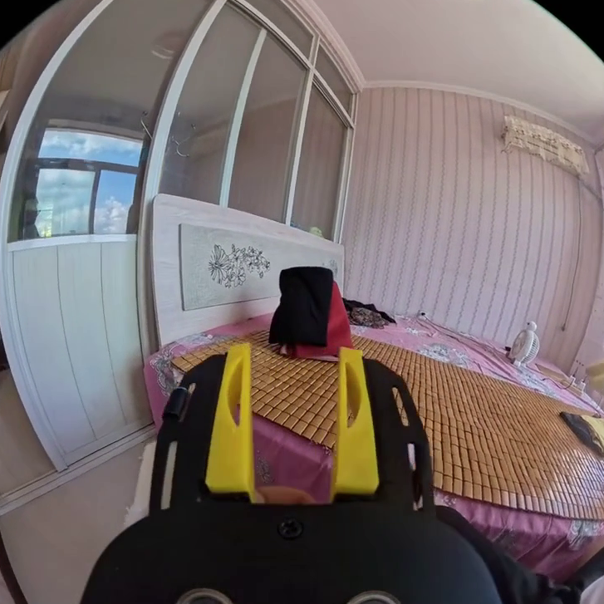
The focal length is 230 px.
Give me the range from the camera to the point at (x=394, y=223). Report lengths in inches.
104.5
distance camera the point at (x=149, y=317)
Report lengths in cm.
100.8
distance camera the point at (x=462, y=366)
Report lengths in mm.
1203
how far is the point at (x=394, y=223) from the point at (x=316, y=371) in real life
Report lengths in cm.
238.5
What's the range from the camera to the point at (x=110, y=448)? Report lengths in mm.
911
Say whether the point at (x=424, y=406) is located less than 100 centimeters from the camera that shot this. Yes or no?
Yes
